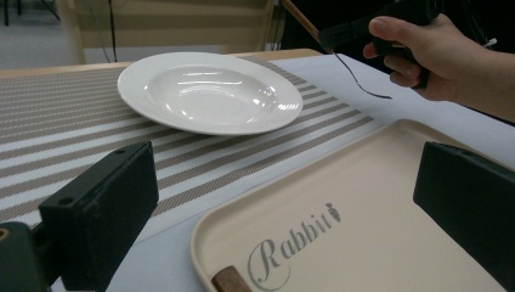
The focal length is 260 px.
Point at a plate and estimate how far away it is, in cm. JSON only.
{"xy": [209, 94], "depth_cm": 35.3}
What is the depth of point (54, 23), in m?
2.49
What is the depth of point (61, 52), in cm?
199.5
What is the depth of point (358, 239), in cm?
21.1
